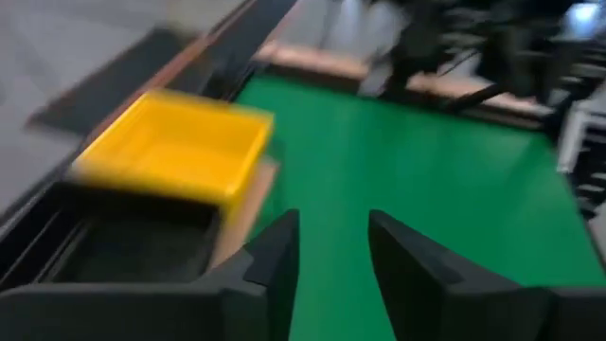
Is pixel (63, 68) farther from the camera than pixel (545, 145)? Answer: Yes.
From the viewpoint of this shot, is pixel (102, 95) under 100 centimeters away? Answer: No.
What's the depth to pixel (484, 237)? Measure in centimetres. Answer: Roughly 51 centimeters from the viewpoint.
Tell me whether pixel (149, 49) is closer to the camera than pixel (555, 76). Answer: No.
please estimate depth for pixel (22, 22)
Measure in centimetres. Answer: Roughly 220 centimeters from the viewpoint.
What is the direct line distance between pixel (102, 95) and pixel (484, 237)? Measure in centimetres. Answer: About 201 centimeters.
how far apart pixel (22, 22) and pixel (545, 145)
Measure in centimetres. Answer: About 318 centimeters, straight-line.
